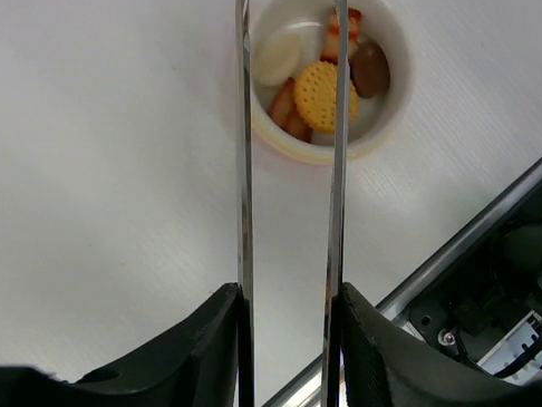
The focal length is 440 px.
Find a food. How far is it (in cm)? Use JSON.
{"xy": [369, 64], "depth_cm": 29.1}
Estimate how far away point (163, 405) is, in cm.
6.3
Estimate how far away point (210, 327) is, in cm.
10.4
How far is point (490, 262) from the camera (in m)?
0.331
